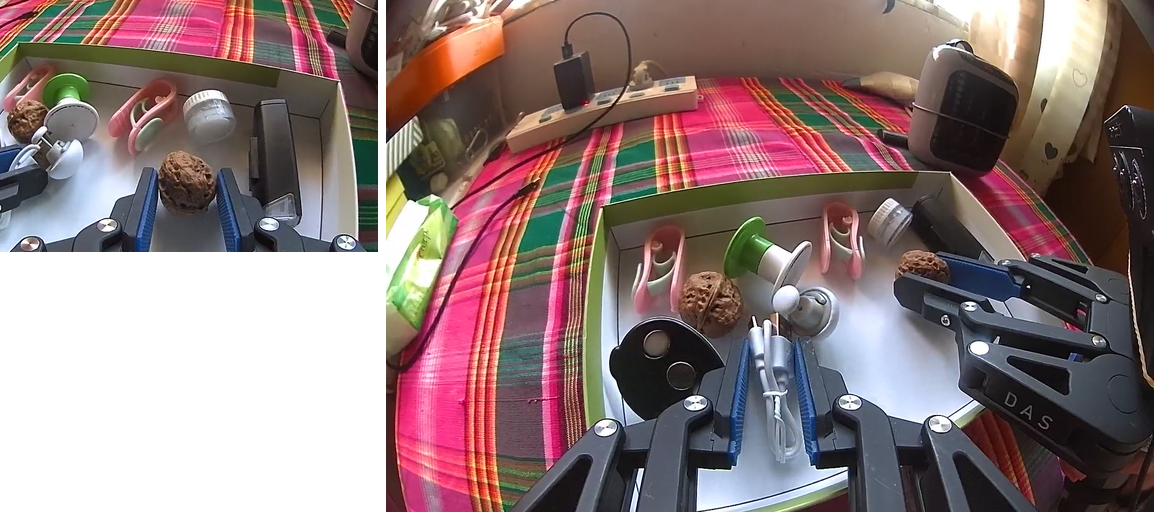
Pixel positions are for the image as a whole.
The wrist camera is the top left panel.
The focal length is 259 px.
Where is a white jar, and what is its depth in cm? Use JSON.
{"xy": [210, 116], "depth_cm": 13.3}
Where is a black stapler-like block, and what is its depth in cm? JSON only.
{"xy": [273, 152], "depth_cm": 11.5}
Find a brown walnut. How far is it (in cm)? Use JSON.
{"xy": [186, 186], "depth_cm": 10.7}
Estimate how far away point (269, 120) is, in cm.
12.8
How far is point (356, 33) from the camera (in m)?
0.166
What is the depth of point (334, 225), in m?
0.099
